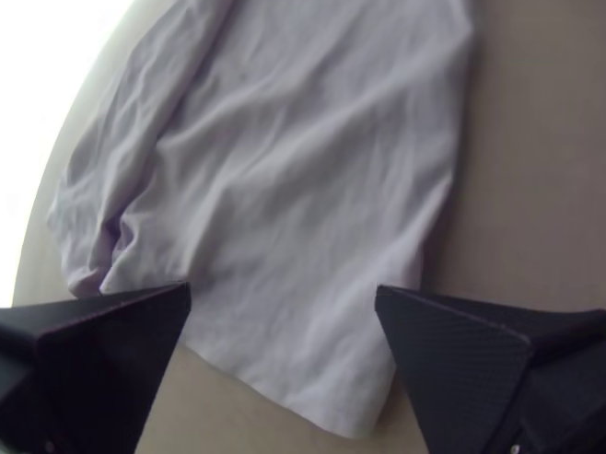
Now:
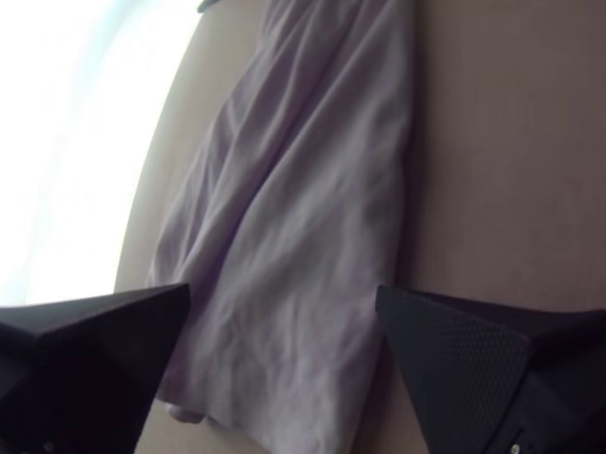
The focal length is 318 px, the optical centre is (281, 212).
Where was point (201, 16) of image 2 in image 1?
out of view
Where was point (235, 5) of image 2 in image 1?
out of view
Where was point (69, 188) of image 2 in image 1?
[25, 73]
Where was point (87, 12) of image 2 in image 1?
out of view
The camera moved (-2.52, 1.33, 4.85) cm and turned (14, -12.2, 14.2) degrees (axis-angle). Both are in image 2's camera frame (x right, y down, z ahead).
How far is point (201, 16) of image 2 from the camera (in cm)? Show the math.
In image 1: out of view, so can't triangulate
Estimated depth ≈ 52.7 cm
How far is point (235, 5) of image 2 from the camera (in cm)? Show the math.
In image 1: out of view, so can't triangulate
Estimated depth ≈ 42.3 cm
